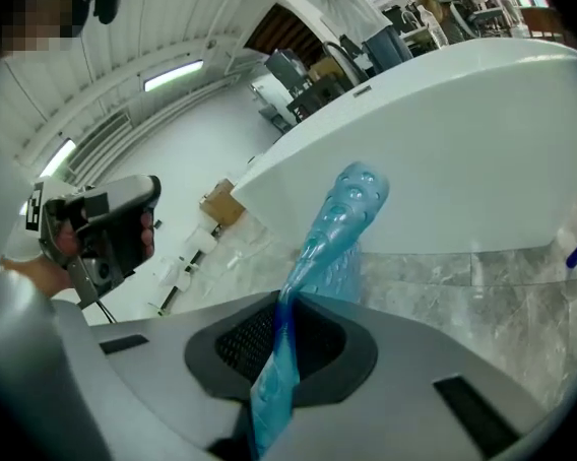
From the look of it, the point at (x=283, y=252) is 3.7 feet from the camera.
Taking depth into account, the point at (x=210, y=281) and the point at (x=213, y=253) are 2.5 feet apart.
In camera coordinates, the point at (x=215, y=205) has a depth of 8.1 feet.
The camera is separated from the point at (x=268, y=109) by 12.3 feet.
Seen from the camera, the point at (x=210, y=281) lies at a depth of 5.8 feet.
From the viewpoint of this photo, the point at (x=428, y=236) is 1.4 feet away.
The distance from the camera to the point at (x=413, y=146) is 0.8 feet.
The range from the camera to the point at (x=213, y=253) is 7.9 feet.
